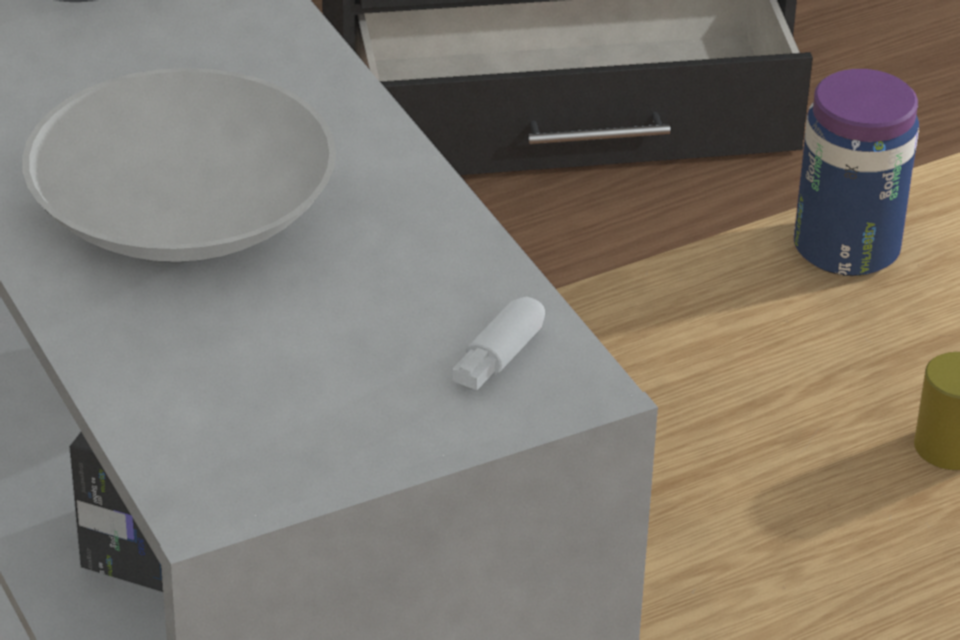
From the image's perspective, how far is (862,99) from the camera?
1891 mm

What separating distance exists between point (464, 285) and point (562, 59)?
2242 millimetres

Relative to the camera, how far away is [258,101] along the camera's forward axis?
126.4cm

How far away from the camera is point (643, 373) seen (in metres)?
1.863

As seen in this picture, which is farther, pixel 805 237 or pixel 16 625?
pixel 805 237

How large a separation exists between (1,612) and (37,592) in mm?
310

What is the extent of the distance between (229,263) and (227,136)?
83mm

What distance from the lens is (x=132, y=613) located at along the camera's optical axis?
134.9 centimetres

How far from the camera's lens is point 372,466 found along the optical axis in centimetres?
110.5

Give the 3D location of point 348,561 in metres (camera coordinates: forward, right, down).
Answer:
(1.104, -0.052, 0.095)

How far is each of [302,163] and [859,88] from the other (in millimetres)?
748

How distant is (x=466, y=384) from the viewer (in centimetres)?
113.8

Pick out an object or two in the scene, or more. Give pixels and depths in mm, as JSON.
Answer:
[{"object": "plug", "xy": [499, 342], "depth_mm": 1146}]

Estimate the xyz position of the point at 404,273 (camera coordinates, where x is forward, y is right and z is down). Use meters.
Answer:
(1.203, -0.033, -0.020)

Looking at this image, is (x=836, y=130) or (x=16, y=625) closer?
(x=16, y=625)

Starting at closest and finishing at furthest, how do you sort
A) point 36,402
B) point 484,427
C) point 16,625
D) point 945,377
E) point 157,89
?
point 484,427 < point 157,89 < point 36,402 < point 16,625 < point 945,377

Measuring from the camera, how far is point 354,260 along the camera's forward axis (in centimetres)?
121.0

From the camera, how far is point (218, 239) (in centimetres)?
121.3
